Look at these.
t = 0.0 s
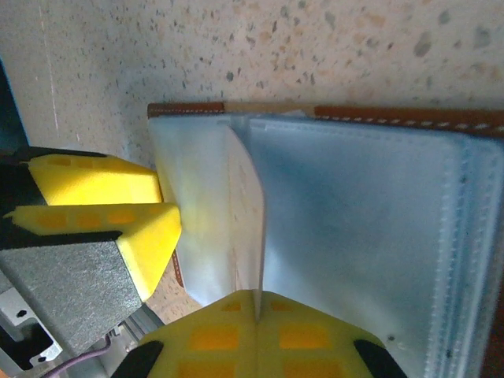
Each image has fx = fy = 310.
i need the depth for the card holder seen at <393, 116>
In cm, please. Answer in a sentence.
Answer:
Relative to the camera, the card holder seen at <393, 116> sits at a depth of 7.0 centimetres.
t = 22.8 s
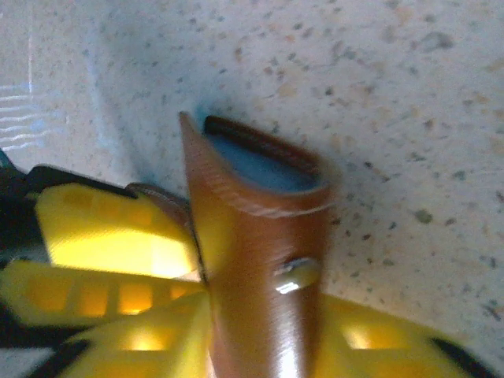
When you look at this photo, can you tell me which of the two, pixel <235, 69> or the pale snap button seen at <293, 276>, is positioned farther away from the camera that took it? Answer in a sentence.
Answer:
In this photo, of pixel <235, 69> and the pale snap button seen at <293, 276>, the more distant one is pixel <235, 69>.
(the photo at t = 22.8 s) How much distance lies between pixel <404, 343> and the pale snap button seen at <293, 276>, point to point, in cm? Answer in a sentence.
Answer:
Pixel <404, 343> and the pale snap button seen at <293, 276> sit about 2.6 centimetres from each other.
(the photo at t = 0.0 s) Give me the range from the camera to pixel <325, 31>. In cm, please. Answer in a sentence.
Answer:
The estimated depth of pixel <325, 31> from the camera is 7.7 centimetres.
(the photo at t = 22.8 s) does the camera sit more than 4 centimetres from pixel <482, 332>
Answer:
yes
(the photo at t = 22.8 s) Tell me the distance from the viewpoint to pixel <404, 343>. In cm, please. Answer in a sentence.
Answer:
In camera coordinates, pixel <404, 343> has a depth of 6.2 centimetres.
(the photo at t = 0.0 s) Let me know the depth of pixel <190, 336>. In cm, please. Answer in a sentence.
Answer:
Pixel <190, 336> has a depth from the camera of 6.7 centimetres.
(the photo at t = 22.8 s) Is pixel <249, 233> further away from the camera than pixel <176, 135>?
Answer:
no
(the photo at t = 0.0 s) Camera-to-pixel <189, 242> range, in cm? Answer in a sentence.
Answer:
Pixel <189, 242> is at a depth of 14.9 centimetres.
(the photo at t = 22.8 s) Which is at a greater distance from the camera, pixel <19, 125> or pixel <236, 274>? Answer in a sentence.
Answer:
Depth comparison of pixel <19, 125> and pixel <236, 274>: the farther is pixel <19, 125>.
